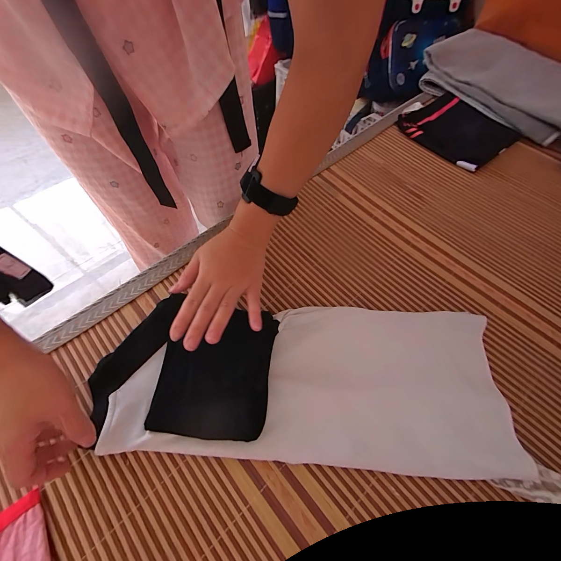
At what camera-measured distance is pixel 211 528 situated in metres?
0.271

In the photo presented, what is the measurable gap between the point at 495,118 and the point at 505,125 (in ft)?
0.114

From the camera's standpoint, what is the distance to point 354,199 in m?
0.493

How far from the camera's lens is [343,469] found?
0.963ft

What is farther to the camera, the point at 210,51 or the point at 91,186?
the point at 91,186

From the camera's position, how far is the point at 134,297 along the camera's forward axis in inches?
15.47

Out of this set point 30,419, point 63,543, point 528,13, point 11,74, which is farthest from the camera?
point 528,13

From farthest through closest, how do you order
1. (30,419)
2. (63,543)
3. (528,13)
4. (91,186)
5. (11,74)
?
(528,13) > (91,186) > (11,74) > (63,543) > (30,419)

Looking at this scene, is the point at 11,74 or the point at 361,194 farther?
the point at 361,194

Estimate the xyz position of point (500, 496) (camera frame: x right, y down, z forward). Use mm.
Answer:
(222, 219, 279)

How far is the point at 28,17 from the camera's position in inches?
10.25

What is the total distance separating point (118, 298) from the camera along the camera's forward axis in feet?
1.277

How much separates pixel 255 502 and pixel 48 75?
0.527m

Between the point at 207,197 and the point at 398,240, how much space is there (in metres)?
0.333

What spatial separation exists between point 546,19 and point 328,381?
1052 millimetres

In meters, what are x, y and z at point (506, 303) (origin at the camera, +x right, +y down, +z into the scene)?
(0.316, 0.032, 0.387)

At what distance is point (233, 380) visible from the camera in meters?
0.314

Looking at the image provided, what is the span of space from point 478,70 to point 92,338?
37.15 inches

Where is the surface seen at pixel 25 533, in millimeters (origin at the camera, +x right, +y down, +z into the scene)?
(-239, 237, 259)

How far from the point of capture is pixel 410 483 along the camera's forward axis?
28.5 cm

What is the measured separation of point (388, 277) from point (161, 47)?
1.334 ft

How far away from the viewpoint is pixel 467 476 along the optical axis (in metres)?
0.280
